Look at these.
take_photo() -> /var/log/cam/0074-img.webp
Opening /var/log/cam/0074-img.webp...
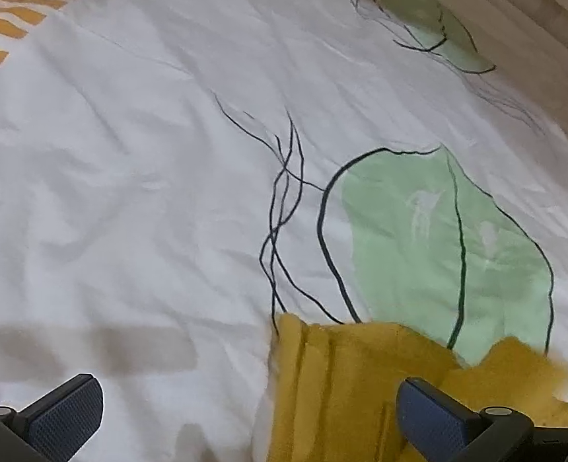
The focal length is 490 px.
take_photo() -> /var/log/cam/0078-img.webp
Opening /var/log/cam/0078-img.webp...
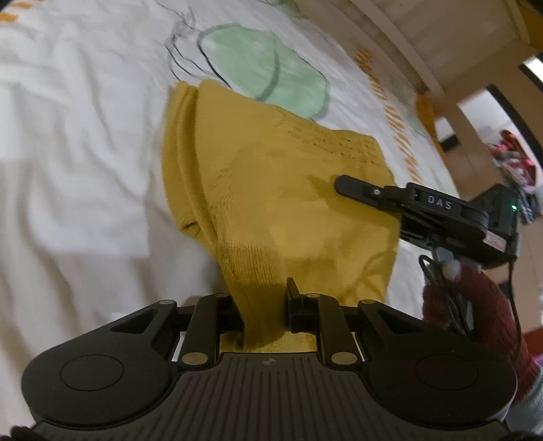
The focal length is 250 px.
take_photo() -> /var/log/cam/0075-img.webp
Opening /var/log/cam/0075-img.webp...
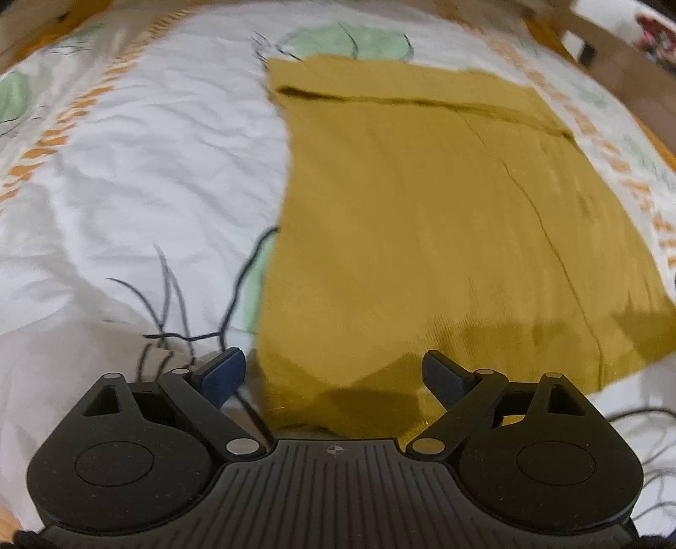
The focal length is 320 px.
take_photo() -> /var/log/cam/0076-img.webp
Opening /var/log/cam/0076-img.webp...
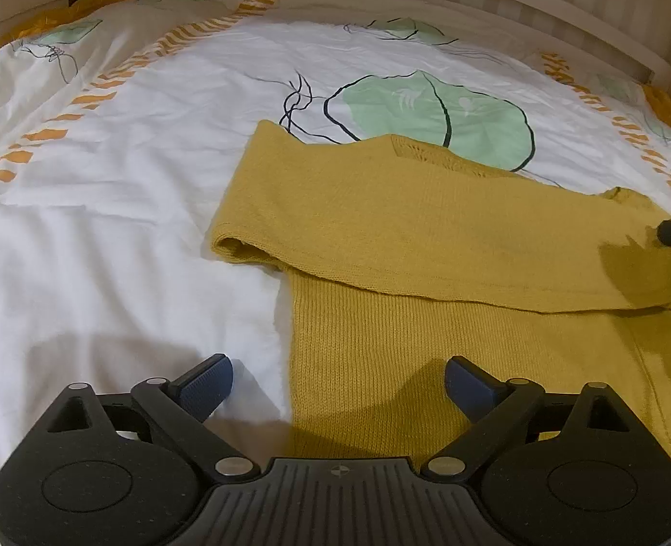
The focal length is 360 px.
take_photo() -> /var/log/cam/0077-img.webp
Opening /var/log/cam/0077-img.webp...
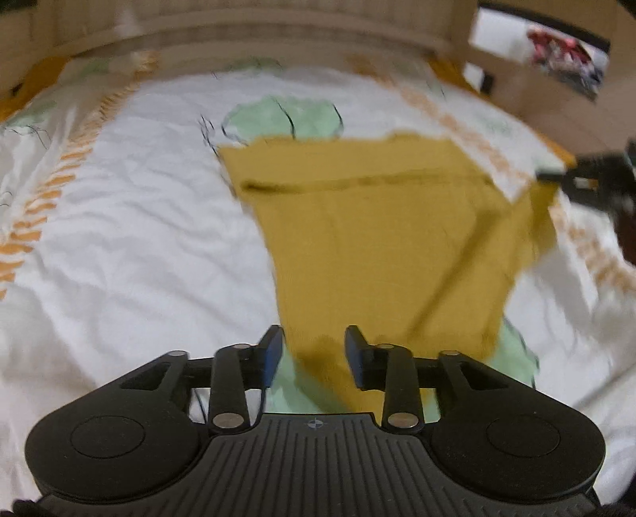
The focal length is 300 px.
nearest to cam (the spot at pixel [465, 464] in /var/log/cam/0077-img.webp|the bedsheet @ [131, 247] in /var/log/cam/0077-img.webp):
The spot at pixel [465, 464] in /var/log/cam/0077-img.webp
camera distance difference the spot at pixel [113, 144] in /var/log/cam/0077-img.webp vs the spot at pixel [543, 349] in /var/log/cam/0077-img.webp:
19.3 cm
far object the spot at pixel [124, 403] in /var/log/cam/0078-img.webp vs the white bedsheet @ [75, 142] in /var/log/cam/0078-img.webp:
The white bedsheet @ [75, 142] in /var/log/cam/0078-img.webp
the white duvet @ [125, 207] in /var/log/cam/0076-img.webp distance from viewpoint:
18.8 cm
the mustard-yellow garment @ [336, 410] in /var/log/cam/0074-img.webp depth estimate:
23.4 cm
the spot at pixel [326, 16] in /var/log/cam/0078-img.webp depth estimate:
69.7 cm
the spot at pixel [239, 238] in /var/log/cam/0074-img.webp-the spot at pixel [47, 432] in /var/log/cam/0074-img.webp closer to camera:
The spot at pixel [47, 432] in /var/log/cam/0074-img.webp
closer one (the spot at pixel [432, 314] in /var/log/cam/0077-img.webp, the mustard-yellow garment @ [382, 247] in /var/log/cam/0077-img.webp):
The spot at pixel [432, 314] in /var/log/cam/0077-img.webp
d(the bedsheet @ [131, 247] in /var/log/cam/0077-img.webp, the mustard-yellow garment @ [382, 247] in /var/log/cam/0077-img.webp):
24.6 cm
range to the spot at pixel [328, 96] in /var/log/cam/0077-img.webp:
62.1 cm
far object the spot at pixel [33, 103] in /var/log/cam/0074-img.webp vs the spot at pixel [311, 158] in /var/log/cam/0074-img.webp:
The spot at pixel [311, 158] in /var/log/cam/0074-img.webp
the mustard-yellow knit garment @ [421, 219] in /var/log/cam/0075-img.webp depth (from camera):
19.7 cm
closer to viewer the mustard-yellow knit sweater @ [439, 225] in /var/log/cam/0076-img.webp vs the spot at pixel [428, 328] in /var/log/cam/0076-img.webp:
The spot at pixel [428, 328] in /var/log/cam/0076-img.webp
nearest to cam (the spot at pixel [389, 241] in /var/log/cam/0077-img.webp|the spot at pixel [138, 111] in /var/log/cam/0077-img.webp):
The spot at pixel [389, 241] in /var/log/cam/0077-img.webp
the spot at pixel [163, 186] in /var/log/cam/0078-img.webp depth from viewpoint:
15.7 cm
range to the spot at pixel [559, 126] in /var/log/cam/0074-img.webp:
72.5 cm
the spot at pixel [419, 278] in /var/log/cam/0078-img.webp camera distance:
33.8 cm
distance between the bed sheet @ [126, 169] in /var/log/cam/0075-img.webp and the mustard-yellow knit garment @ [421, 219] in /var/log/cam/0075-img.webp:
24.1 cm
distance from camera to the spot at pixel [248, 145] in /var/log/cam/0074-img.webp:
34.1 cm
